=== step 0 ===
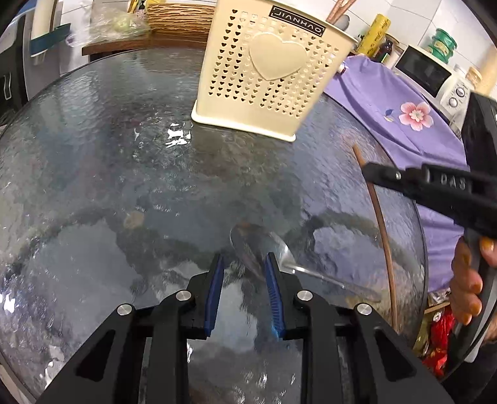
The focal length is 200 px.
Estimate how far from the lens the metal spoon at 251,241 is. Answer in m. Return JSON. {"estimate_m": 0.149}
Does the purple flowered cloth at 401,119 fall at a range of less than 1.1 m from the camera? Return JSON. {"estimate": true}
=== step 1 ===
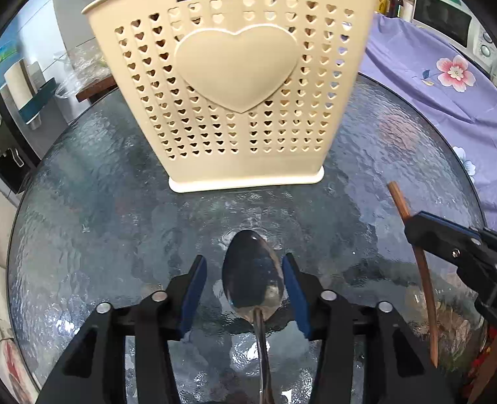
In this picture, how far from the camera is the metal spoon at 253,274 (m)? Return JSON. {"estimate_m": 0.111}
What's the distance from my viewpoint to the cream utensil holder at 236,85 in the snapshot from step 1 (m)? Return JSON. {"estimate_m": 0.087}
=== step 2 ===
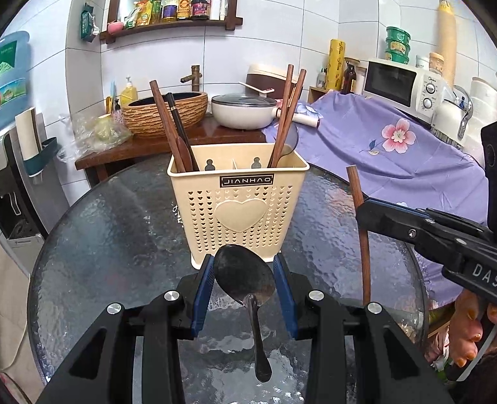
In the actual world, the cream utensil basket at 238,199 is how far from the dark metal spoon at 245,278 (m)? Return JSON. {"estimate_m": 0.104}
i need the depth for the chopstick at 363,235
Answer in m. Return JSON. {"estimate_m": 0.129}
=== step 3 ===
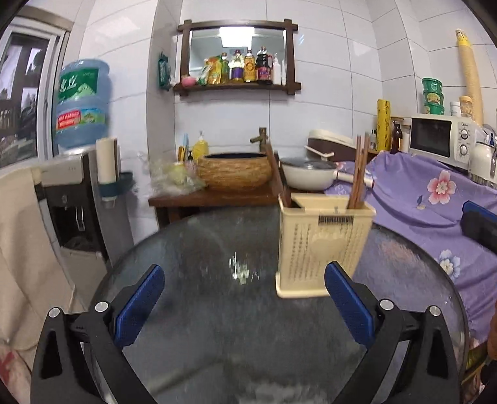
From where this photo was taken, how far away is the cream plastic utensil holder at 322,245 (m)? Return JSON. {"estimate_m": 0.264}
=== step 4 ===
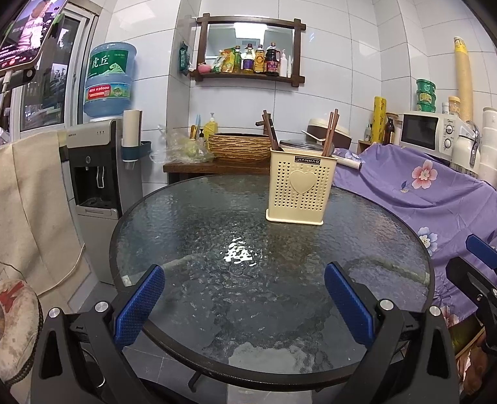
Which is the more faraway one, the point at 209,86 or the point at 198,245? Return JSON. {"estimate": "point at 209,86"}
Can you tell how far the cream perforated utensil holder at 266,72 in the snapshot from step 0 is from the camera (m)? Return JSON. {"estimate_m": 0.164}
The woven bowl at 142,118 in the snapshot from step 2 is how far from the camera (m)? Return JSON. {"estimate_m": 0.618}
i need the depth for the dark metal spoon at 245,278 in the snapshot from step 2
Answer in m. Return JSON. {"estimate_m": 0.111}
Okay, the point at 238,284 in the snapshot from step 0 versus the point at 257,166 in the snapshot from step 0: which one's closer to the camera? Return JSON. {"estimate": "point at 238,284 in the snapshot from step 0"}
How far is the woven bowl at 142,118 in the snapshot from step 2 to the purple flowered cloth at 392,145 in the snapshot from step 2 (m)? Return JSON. {"estimate_m": 0.987}
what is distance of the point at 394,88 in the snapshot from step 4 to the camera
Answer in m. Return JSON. {"estimate_m": 1.009}
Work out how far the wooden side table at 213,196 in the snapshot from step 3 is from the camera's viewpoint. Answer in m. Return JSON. {"estimate_m": 0.821}
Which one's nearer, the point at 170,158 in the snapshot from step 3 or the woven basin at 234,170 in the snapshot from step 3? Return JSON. {"estimate": "woven basin at 234,170 in the snapshot from step 3"}
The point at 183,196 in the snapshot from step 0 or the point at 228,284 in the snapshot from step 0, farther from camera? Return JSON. {"estimate": "point at 183,196 in the snapshot from step 0"}
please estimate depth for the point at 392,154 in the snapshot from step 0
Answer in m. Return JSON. {"estimate_m": 0.573}
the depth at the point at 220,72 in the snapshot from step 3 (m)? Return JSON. {"estimate_m": 0.968}
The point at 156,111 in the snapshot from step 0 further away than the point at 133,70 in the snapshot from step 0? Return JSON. {"estimate": false}
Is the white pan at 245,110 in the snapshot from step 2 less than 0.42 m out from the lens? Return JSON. {"estimate": false}
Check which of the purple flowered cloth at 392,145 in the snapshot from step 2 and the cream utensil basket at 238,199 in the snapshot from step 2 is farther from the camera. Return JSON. {"estimate": "purple flowered cloth"}
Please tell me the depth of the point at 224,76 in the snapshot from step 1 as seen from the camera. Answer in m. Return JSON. {"estimate_m": 0.081}
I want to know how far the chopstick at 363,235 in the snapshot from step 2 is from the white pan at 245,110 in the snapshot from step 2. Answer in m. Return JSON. {"estimate_m": 0.687}
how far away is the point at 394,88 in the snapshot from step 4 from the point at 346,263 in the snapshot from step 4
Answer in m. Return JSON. {"estimate_m": 1.507}
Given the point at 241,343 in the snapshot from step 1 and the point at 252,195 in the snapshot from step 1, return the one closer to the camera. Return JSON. {"estimate": "point at 241,343 in the snapshot from step 1"}
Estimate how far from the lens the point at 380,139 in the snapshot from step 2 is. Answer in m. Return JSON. {"estimate_m": 0.690}
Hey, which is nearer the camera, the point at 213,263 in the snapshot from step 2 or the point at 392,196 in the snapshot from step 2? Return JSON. {"estimate": "point at 213,263 in the snapshot from step 2"}
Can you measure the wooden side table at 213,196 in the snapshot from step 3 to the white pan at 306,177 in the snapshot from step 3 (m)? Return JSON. {"estimate_m": 0.402}
